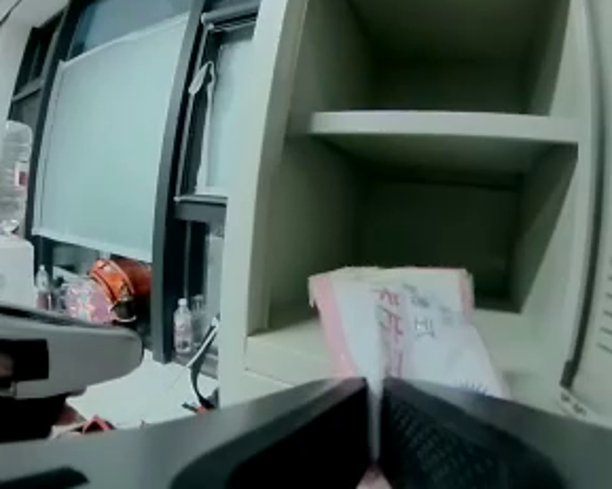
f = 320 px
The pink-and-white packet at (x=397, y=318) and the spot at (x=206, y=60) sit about 57.5 inches from each other.
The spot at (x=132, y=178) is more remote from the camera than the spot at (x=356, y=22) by 42.2 inches.
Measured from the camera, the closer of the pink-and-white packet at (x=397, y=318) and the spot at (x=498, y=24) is the pink-and-white packet at (x=397, y=318).
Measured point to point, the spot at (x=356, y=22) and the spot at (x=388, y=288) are 19.3 inches apart.
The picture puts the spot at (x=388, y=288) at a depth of 5.6 inches.
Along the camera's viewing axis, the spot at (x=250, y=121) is 10.4 inches out.
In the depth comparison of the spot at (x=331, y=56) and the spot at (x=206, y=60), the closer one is the spot at (x=331, y=56).
